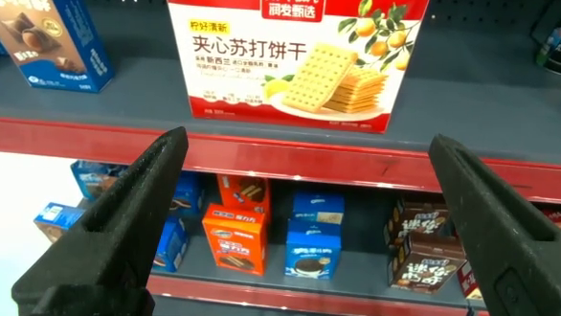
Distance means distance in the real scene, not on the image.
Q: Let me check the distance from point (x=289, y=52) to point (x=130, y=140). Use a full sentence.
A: In the real scene, point (x=289, y=52) and point (x=130, y=140) are separated by 18.6cm, point to point.
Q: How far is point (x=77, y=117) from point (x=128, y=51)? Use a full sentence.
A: The distance of point (x=77, y=117) from point (x=128, y=51) is about 14.1cm.
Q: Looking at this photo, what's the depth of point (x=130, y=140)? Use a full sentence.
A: The depth at point (x=130, y=140) is 32.2cm.
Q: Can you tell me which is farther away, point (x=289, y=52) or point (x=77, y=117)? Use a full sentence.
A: For point (x=289, y=52) versus point (x=77, y=117), the deeper object is point (x=77, y=117).
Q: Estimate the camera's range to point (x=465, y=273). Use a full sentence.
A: The distance between the lens and point (x=465, y=273) is 59.8cm.
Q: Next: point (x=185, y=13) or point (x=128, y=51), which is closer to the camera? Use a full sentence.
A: From the camera's viewpoint, the closer of point (x=185, y=13) and point (x=128, y=51) is point (x=185, y=13).
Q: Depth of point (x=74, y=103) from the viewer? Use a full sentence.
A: As far as I can tell, point (x=74, y=103) is 33.7cm from the camera.
